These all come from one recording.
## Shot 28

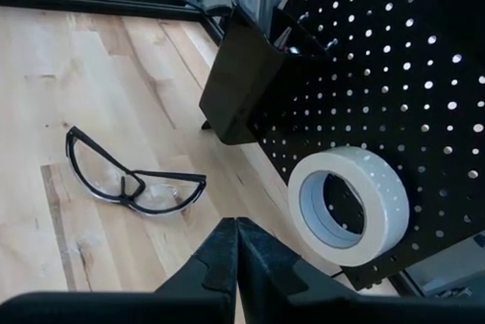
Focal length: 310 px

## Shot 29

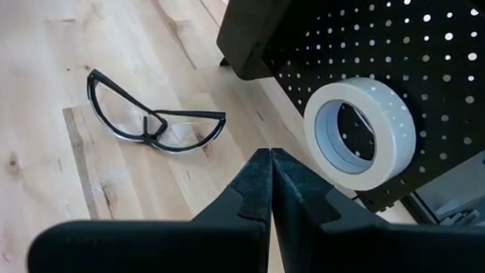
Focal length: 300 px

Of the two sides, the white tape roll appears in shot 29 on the right.
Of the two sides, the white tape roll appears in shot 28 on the right.
